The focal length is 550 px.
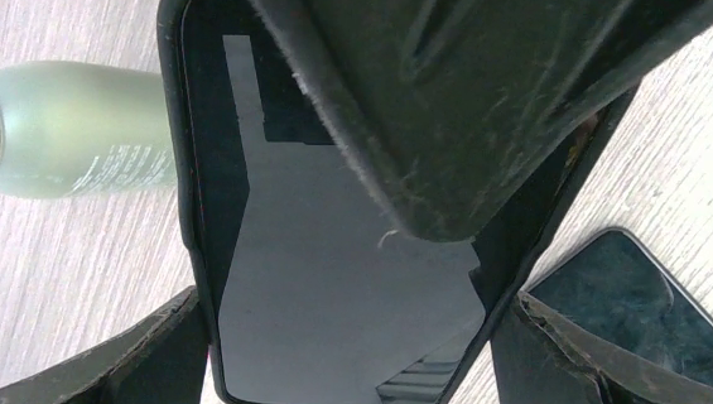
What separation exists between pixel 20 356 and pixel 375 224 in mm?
525

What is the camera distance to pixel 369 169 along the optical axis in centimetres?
7.1

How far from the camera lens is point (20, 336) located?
500 mm

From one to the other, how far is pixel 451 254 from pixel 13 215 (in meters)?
0.490

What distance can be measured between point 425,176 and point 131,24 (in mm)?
387

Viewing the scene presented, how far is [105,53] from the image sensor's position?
413 millimetres

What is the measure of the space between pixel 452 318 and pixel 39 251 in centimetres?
45.2

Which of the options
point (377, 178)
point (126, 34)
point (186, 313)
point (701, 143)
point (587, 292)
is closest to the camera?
point (377, 178)

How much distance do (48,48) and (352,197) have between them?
1.413ft

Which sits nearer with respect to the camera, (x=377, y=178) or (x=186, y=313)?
(x=377, y=178)

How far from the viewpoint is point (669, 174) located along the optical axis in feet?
0.832

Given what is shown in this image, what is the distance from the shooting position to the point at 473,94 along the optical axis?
0.210ft

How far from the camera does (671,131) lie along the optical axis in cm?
25.1

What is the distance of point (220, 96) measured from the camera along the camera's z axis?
0.292 ft

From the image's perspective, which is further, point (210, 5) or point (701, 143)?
point (701, 143)

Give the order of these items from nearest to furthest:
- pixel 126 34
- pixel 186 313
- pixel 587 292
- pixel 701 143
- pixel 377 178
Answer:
pixel 377 178 → pixel 186 313 → pixel 701 143 → pixel 587 292 → pixel 126 34

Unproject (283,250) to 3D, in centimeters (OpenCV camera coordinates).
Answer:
(-1.5, 1.0, 11.5)

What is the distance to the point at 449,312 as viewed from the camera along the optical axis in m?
0.132

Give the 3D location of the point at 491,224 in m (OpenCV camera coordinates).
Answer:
(0.027, 0.004, 0.108)

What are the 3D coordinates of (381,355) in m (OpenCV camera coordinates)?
(0.007, 0.042, 0.148)

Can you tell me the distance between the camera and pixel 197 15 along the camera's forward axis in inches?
3.13

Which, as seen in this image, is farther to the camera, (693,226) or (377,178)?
(693,226)

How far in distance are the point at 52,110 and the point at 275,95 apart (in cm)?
22.1
